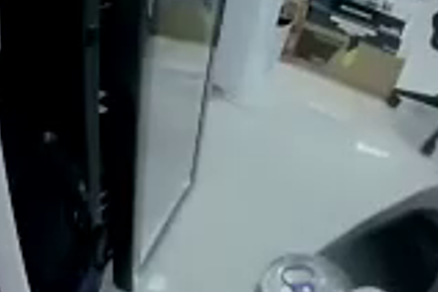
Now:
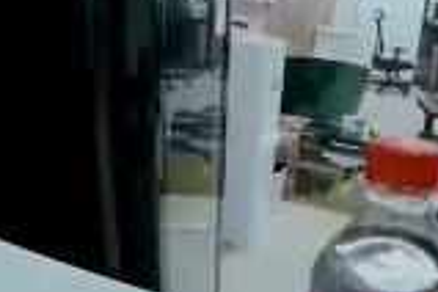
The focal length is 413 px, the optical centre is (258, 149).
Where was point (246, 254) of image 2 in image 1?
[235, 103]
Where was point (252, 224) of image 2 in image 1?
[246, 71]
